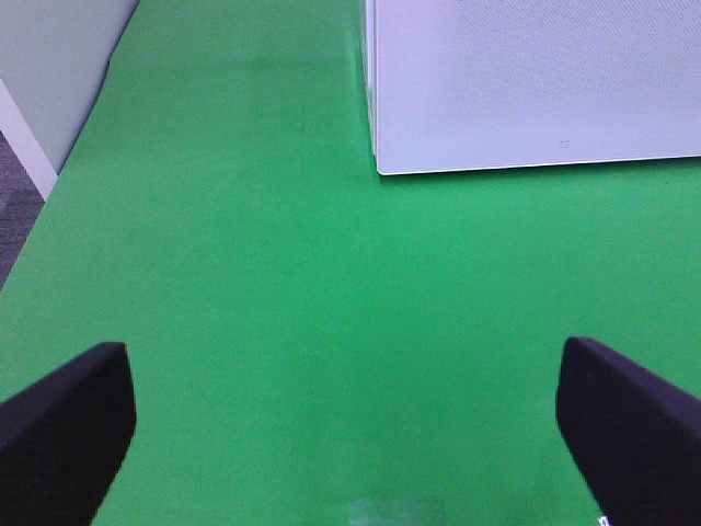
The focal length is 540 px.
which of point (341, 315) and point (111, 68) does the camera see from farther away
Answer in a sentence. Point (111, 68) is deeper.
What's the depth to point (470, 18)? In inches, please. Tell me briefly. Approximately 17.2 inches.
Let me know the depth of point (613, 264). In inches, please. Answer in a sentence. It's about 18.4 inches away.
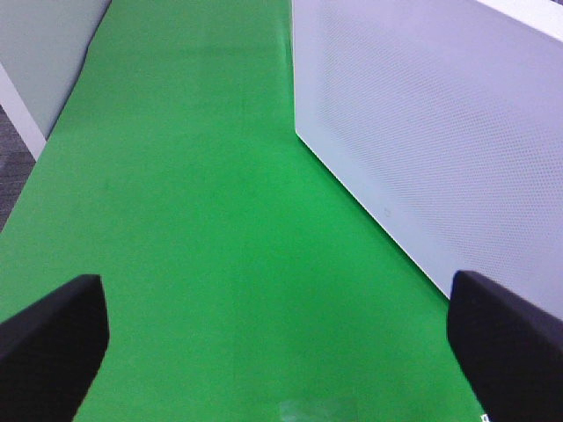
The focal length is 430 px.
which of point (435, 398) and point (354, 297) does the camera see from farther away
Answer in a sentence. Point (354, 297) is deeper.
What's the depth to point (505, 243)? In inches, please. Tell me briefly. Approximately 11.9 inches.
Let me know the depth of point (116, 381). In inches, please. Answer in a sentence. It's about 14.3 inches away.
